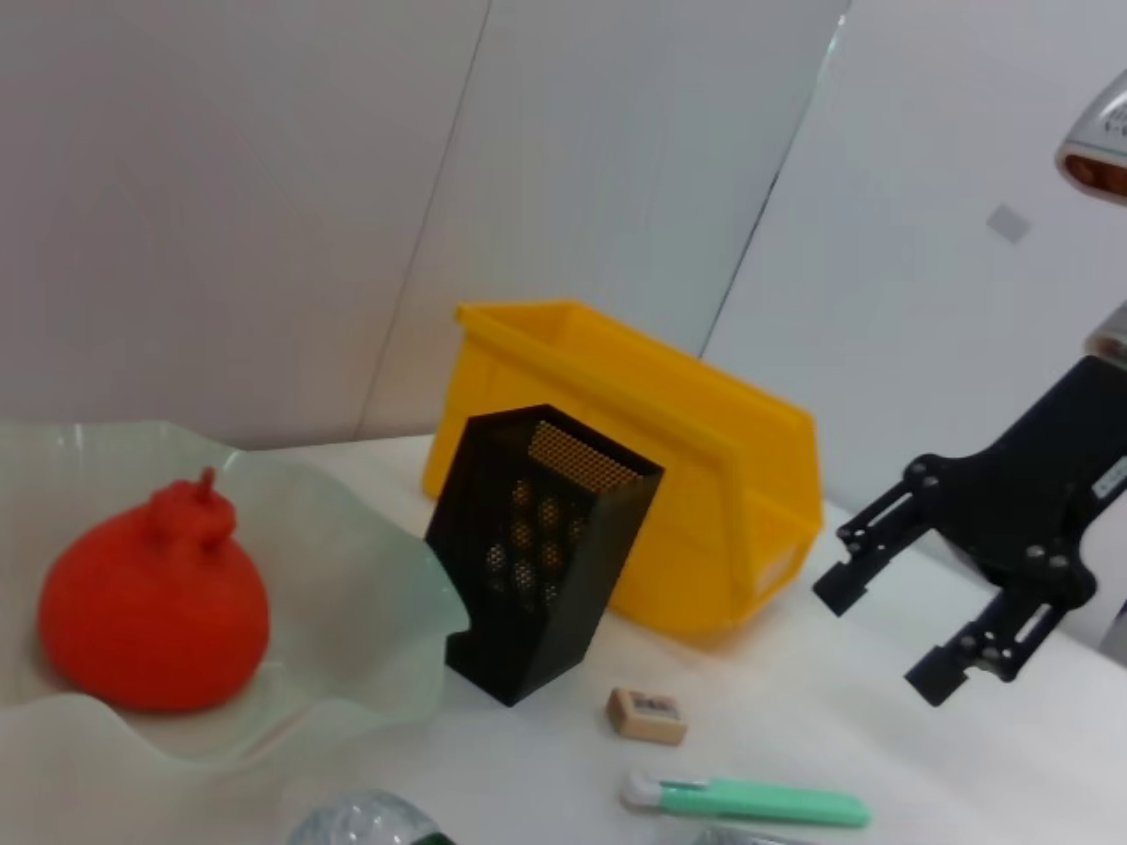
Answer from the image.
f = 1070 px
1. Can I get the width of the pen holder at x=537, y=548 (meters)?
Looks like 0.094 m.
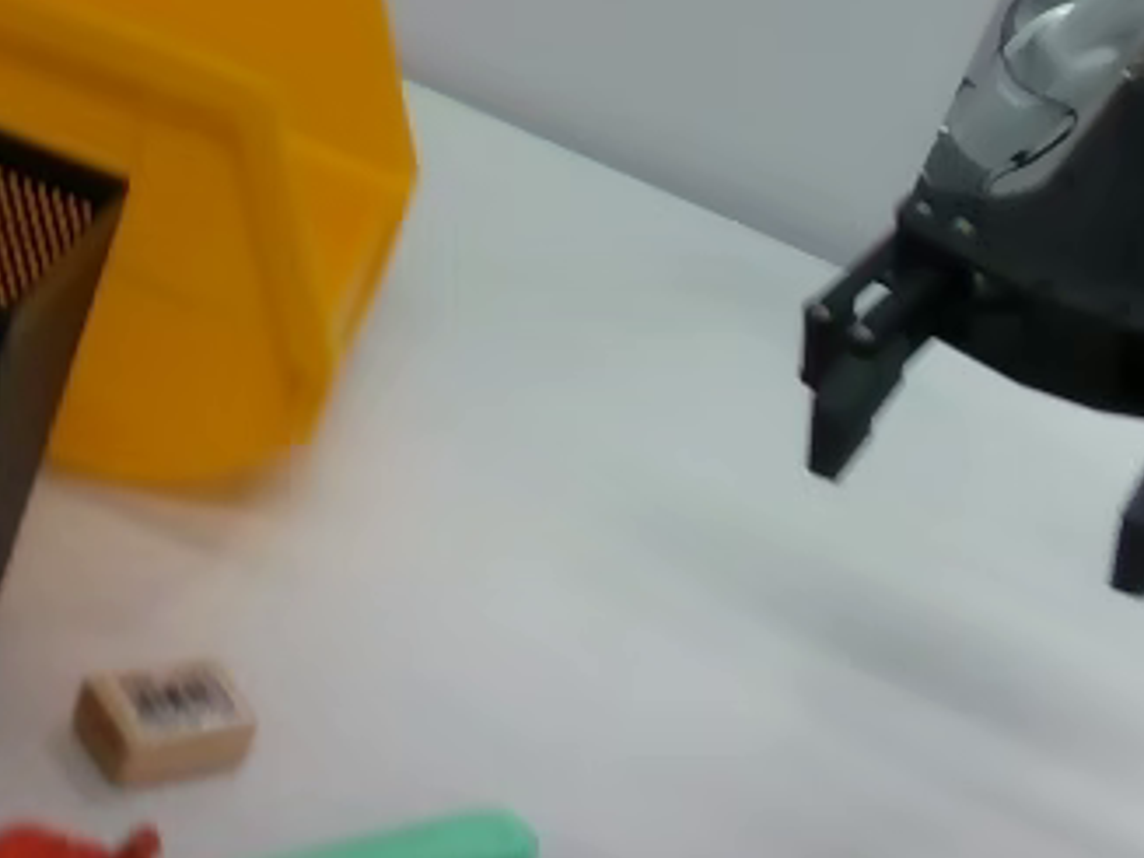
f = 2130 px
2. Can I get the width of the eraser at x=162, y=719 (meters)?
Looks like 0.024 m.
